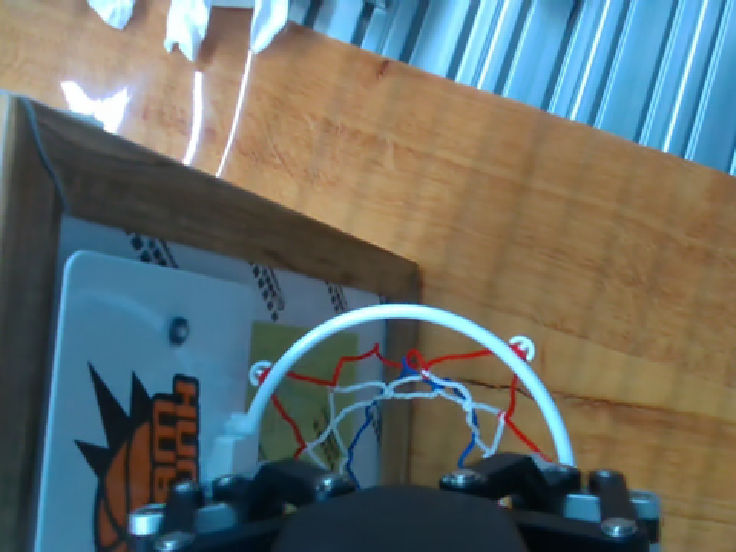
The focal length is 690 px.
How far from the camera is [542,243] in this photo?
0.534 m

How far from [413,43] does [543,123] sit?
0.122 meters

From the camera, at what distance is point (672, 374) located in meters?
0.527

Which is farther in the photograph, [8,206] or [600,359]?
[600,359]

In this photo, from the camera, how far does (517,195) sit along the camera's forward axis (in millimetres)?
537

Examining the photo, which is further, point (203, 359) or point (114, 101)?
point (114, 101)

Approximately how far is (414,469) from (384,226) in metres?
0.183

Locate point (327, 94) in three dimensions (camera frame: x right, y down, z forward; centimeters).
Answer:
(-3.1, -14.1, 53.8)

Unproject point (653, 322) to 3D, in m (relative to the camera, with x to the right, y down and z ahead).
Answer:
(0.223, 0.037, 0.531)

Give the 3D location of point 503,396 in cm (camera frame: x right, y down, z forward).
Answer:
(10.3, 9.1, 51.9)

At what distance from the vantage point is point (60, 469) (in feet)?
0.713

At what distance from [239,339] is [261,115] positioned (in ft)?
0.868

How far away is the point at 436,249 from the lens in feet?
1.736

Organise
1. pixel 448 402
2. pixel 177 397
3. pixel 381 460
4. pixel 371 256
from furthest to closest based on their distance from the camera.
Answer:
pixel 448 402, pixel 381 460, pixel 371 256, pixel 177 397

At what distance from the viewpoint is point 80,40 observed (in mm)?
531

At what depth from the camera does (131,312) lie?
24.8 centimetres

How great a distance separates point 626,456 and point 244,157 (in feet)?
1.205

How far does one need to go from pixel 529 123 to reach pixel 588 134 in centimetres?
4.8

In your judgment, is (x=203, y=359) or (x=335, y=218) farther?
(x=335, y=218)

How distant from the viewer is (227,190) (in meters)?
0.296

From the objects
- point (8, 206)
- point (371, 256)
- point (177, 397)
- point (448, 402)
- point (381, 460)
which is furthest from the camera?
point (448, 402)

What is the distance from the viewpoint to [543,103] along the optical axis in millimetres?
549

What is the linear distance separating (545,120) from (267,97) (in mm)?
218
